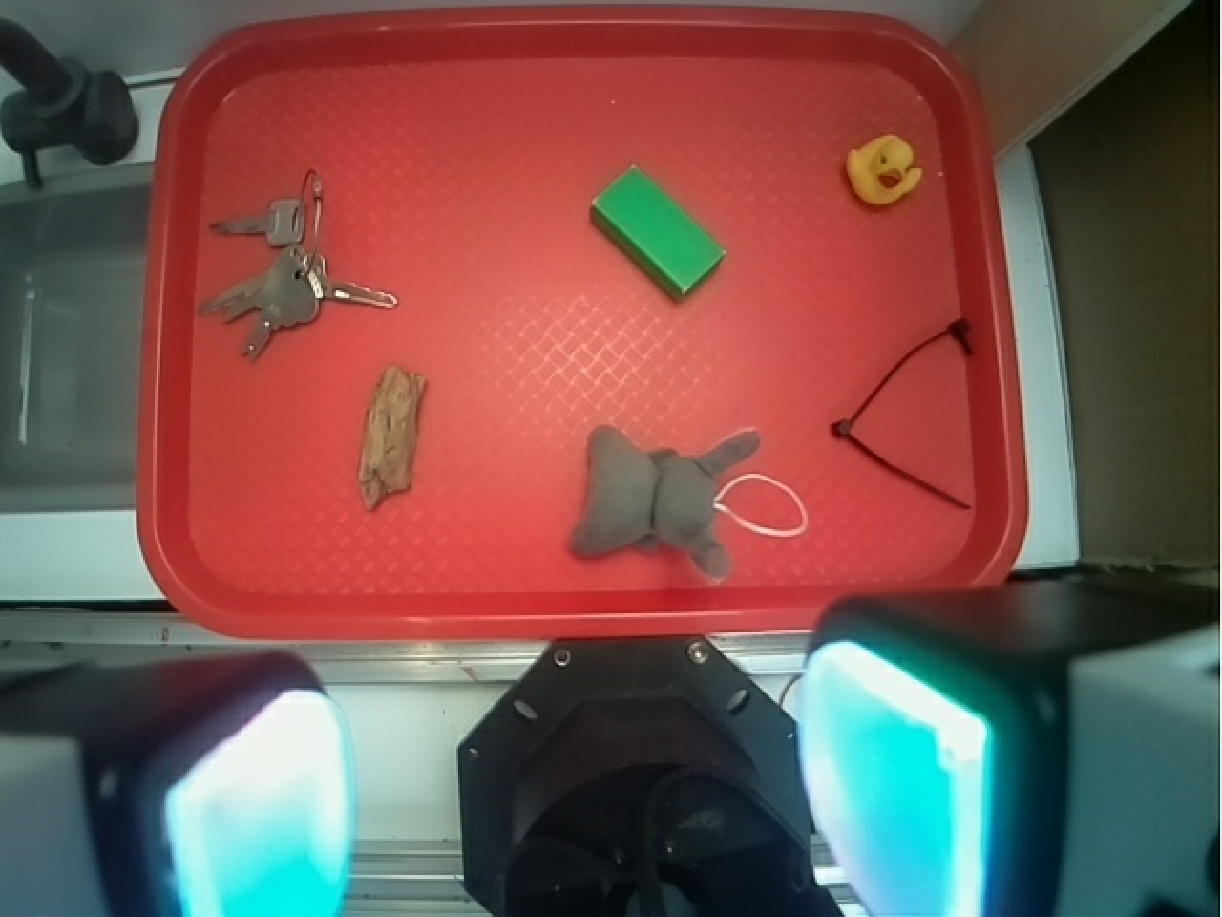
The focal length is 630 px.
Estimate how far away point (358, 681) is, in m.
0.29
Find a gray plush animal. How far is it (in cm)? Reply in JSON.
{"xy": [655, 497], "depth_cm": 26.9}
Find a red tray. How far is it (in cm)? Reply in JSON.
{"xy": [575, 602], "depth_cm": 29.1}
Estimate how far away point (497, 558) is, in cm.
29.6
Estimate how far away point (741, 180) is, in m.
0.31
